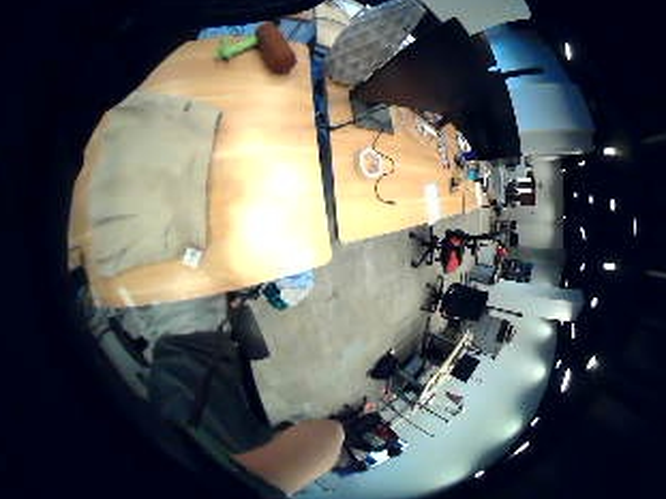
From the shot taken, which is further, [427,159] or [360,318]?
[360,318]

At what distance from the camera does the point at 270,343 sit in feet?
4.233

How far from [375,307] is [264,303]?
3.925 ft

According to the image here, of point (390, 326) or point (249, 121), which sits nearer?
point (249, 121)

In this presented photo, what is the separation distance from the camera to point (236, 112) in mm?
296

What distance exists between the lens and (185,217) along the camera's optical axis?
0.288 m

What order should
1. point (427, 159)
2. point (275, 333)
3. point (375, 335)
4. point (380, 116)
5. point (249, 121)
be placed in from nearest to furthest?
point (249, 121), point (380, 116), point (427, 159), point (275, 333), point (375, 335)

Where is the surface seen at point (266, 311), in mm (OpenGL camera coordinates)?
(-525, -508, -1247)

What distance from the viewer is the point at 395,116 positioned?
2.052 feet

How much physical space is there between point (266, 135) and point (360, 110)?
16.26 inches

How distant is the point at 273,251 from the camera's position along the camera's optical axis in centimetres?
41.2

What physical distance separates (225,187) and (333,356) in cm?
184.7

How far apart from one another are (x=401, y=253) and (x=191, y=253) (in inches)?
78.78

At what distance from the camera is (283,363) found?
136.4 centimetres

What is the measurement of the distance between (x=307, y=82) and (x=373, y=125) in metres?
0.321

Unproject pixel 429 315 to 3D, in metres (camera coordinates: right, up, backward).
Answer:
(1.629, -1.187, -2.516)

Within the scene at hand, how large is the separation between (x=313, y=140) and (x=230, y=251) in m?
0.380

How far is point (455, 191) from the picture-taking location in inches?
39.78

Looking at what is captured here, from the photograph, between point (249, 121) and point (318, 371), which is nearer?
point (249, 121)

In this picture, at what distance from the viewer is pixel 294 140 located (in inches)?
15.25

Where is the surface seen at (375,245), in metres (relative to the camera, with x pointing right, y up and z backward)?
(0.448, 0.039, -1.706)

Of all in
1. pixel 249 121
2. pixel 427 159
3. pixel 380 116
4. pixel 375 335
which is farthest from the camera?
pixel 375 335

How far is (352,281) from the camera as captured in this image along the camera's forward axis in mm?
1613
